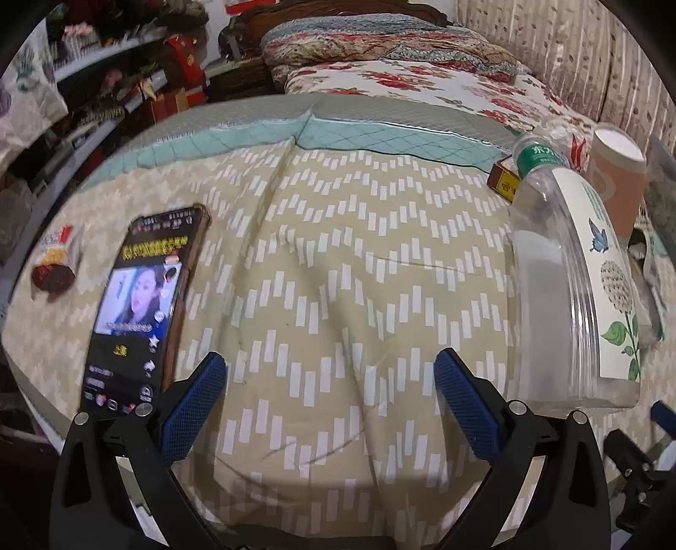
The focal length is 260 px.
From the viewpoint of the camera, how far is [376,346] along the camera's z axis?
0.11 m

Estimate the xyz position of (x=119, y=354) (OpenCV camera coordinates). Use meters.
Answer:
(-0.123, 0.040, 0.109)

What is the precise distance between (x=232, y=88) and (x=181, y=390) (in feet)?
5.94

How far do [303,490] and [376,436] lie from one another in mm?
41

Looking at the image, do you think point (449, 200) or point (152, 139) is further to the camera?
point (152, 139)

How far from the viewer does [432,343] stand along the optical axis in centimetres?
12.1

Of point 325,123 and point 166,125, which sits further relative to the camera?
point 166,125

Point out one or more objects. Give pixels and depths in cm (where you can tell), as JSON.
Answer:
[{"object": "lone snack packet", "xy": [55, 262]}, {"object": "bottle", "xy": [566, 288]}, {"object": "phone", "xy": [143, 305], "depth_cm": 12.6}]

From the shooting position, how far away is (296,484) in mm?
88

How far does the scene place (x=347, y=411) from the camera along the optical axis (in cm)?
10.6

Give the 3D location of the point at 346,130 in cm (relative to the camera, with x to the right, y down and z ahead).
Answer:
(1.6, -16.6, 24.5)

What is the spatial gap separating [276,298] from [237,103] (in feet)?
1.34

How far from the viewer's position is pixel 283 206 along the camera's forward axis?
0.17 m

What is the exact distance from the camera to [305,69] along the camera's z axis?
795 millimetres

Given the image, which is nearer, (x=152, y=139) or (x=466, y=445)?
(x=466, y=445)

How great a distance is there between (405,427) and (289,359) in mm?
63

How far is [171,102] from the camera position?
892 mm

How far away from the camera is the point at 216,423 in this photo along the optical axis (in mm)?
102
